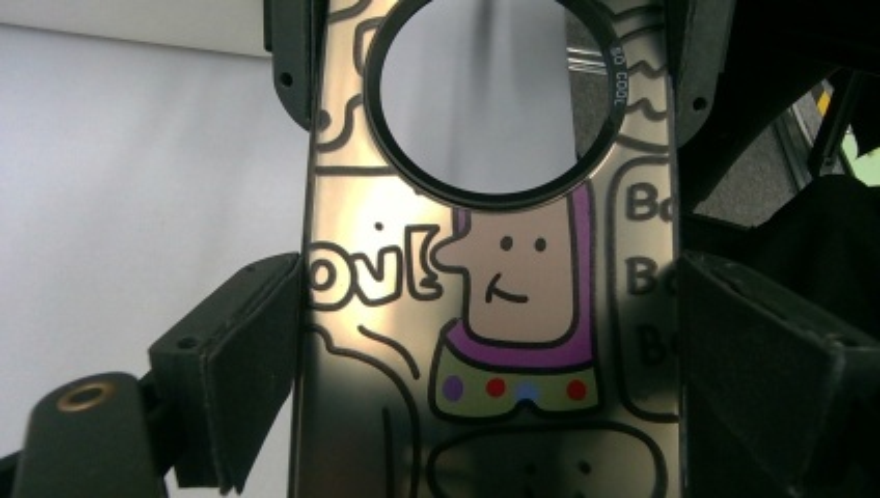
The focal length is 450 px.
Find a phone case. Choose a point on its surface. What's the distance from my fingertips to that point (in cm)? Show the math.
Where the fingertips would meet: pixel (478, 279), depth ≈ 11.4 cm
Phone case: pixel (486, 378), depth ≈ 8.3 cm
Forward = object depth - fingertip depth = 8.3 - 11.4 = -3.1 cm
Right of the fingertips ≈ -0.1 cm
Down from the fingertips ≈ 1.6 cm
Distance = √(forward² + right² + down²) = √((-3.1)² + (-0.1)² + 1.6²) = 3.5 cm
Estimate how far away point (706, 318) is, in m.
0.076
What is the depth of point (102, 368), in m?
0.175
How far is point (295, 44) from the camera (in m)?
0.091
